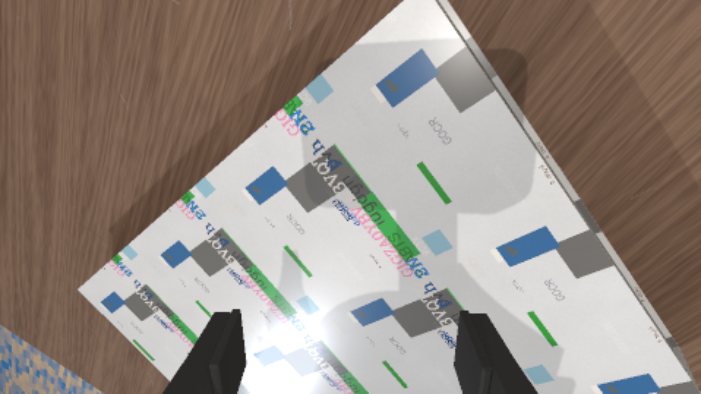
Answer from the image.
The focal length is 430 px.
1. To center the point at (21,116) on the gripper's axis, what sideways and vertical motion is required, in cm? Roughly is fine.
16 left and 3 up
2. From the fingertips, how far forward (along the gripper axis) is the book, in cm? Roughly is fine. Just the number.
6
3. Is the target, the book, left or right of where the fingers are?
right
